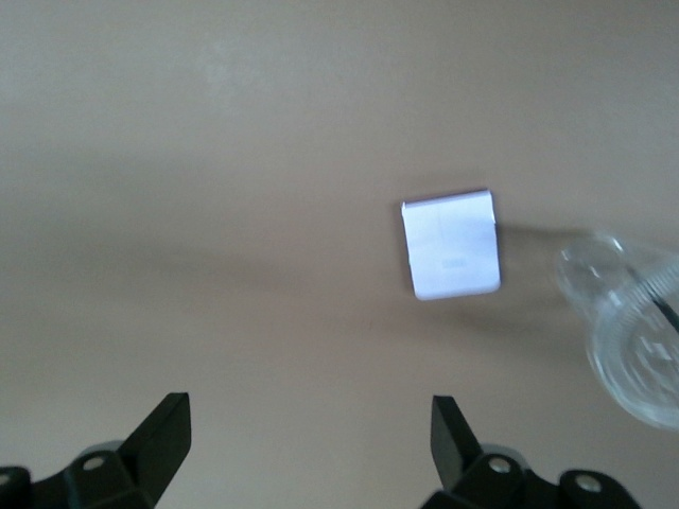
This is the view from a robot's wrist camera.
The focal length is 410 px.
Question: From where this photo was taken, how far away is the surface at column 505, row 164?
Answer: 336 millimeters.

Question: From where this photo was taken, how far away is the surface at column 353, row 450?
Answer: 440 millimeters.

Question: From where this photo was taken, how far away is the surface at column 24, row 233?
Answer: 436 millimeters.

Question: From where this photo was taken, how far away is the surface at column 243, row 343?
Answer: 426 millimeters.

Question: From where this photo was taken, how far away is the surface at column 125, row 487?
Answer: 99 millimeters.

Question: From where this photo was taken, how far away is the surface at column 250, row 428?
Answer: 456 millimeters.

